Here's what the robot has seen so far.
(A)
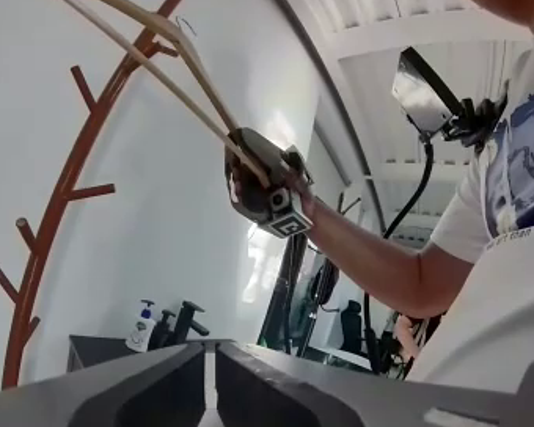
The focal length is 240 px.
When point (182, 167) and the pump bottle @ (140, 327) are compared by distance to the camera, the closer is the pump bottle @ (140, 327).
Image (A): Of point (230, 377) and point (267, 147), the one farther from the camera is point (267, 147).
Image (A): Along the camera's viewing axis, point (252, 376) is 77mm out.
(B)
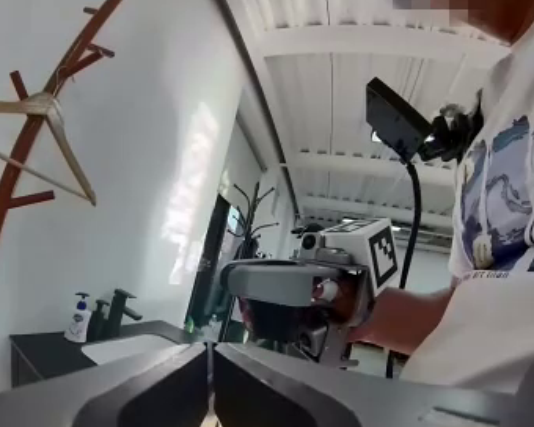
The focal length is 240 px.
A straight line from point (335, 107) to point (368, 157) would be 1133mm long.
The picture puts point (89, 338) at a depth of 609mm.
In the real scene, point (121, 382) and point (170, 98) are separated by 1197mm, point to point.
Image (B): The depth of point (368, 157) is 3260mm.
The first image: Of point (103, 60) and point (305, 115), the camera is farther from point (305, 115).
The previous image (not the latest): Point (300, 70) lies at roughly 1548mm from the camera.
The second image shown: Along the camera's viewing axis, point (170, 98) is 1007mm out.
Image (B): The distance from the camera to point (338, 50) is 1542mm.
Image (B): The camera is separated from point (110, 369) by 62mm.
